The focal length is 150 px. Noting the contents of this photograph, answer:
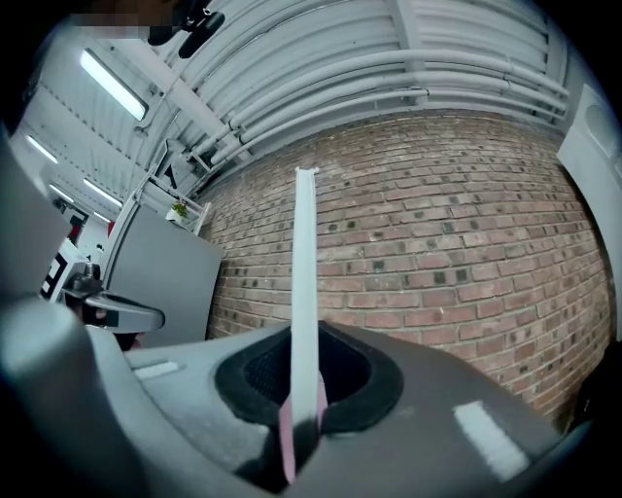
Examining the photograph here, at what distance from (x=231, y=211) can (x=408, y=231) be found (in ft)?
3.825

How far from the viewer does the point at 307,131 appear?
3.511ft

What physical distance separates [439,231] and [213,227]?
4.819ft

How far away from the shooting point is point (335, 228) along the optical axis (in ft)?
1.984

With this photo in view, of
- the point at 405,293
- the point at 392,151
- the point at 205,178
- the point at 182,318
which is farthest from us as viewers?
the point at 205,178

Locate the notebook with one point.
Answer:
[304, 262]

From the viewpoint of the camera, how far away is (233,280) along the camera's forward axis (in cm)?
74.7

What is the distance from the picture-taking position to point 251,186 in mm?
1086

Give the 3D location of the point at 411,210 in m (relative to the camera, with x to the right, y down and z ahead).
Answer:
(0.388, -0.153, 0.496)

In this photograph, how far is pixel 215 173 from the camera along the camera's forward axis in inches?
64.15

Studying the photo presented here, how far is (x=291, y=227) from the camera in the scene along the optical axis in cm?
71.3

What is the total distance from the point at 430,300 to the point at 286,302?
510 millimetres

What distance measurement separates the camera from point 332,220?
0.627 metres

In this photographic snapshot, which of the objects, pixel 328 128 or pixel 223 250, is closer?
pixel 223 250

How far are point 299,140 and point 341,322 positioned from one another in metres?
1.359

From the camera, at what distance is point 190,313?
21.64 inches

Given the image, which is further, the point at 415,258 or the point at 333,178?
the point at 333,178

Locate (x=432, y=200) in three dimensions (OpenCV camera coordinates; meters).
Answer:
(0.479, -0.194, 0.466)
